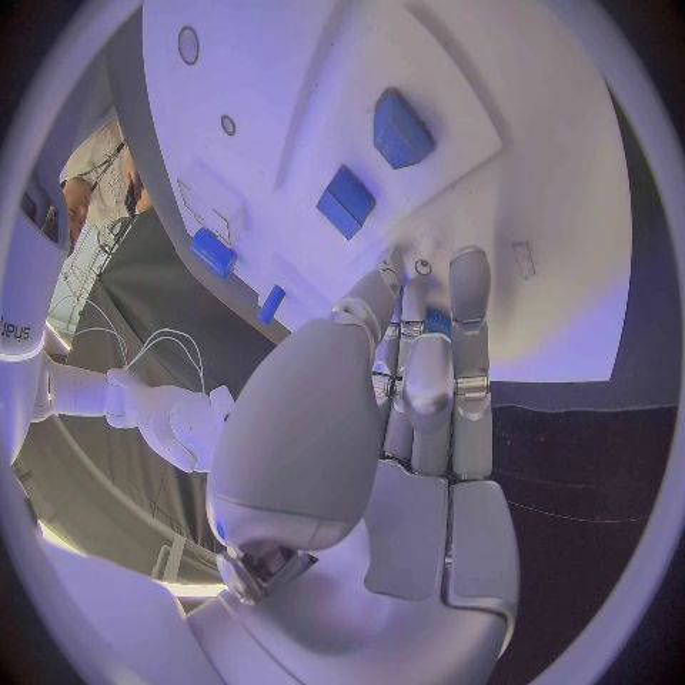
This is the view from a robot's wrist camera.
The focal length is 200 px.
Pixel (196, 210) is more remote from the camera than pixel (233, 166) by 0.040 metres.
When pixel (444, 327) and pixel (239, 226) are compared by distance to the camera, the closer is pixel (444, 327).
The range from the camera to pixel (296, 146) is 0.082 metres.
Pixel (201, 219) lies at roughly 0.161 metres from the camera.
